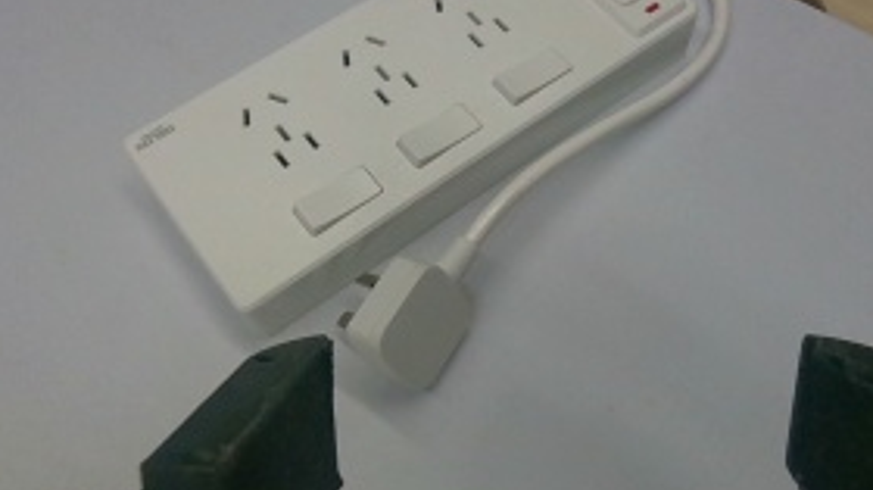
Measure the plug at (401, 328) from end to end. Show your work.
Real size ~ 3.6 cm
Endpoints: (378, 365), (438, 270)
Size in the image = sqrt((438 - 378)**2 + (365 - 270)**2) = 112 px
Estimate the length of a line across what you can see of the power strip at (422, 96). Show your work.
Real size ~ 8.8 cm
Endpoints: (363, 5), (483, 188)
Size in the image = sqrt((483 - 363)**2 + (188 - 5)**2) = 219 px
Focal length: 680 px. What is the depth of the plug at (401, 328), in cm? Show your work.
Distance from the camera = focal length * real size / size in the image = 680 * 3.6 / 112 = 21.9 cm
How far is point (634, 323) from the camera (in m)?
0.25
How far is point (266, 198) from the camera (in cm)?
23.6
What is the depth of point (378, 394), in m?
0.24
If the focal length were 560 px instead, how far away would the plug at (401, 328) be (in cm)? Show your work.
Distance from the camera = focal length * real size / size in the image = 560 * 3.6 / 112 = 18.0 cm
